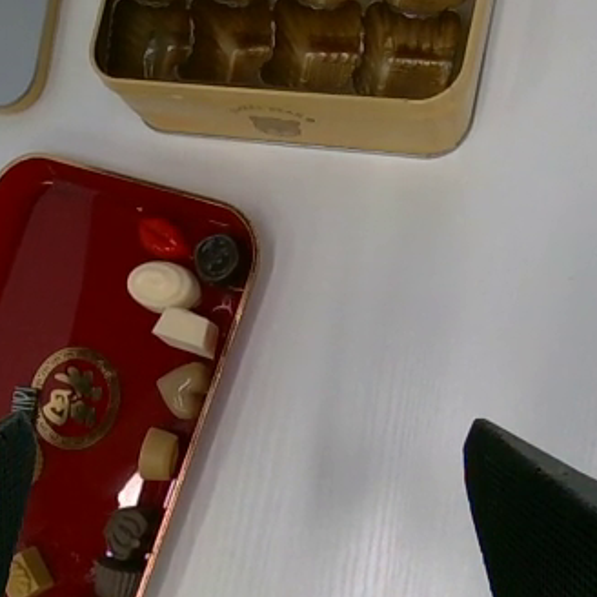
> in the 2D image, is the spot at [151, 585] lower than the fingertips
Yes.
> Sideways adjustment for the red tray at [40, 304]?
Left 12.1 centimeters.
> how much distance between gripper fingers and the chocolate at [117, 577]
22.6 centimeters.
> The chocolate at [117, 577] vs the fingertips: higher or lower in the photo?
Lower.
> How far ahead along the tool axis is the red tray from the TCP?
19.2 centimeters.
